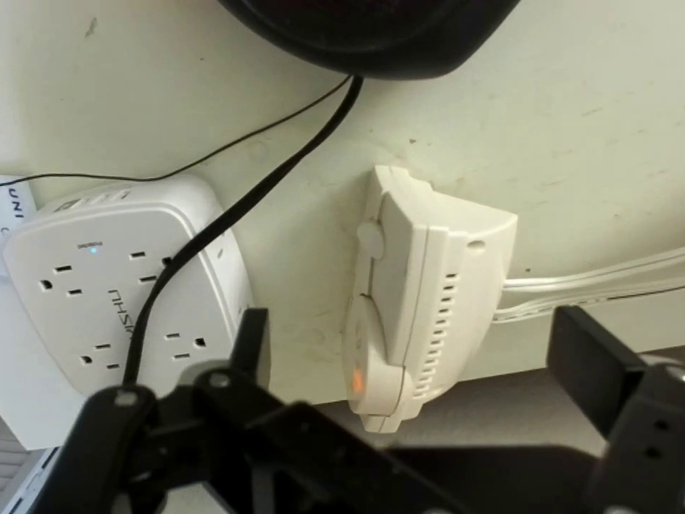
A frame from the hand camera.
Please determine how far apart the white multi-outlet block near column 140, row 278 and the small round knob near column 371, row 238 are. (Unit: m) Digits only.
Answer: 0.107
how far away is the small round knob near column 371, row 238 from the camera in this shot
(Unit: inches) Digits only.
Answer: 8.8
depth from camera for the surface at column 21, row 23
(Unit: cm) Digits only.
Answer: 22.5
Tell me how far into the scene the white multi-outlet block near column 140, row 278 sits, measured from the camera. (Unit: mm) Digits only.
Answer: 236
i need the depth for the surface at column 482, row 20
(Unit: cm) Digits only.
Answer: 18.2
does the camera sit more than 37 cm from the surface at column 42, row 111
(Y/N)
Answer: N
